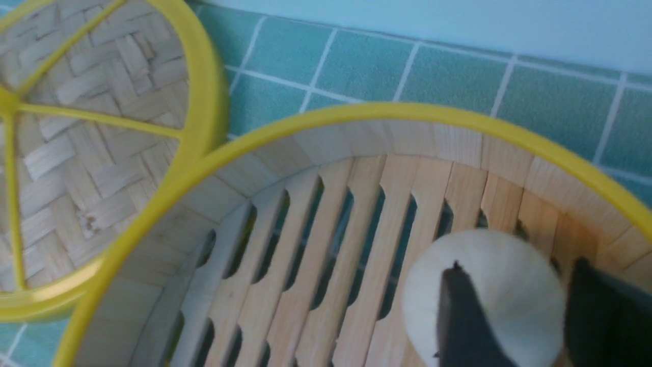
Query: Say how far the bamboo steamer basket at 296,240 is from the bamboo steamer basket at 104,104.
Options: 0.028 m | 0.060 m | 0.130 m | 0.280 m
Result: 0.130 m
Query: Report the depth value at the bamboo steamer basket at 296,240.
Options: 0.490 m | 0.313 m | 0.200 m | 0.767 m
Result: 0.200 m
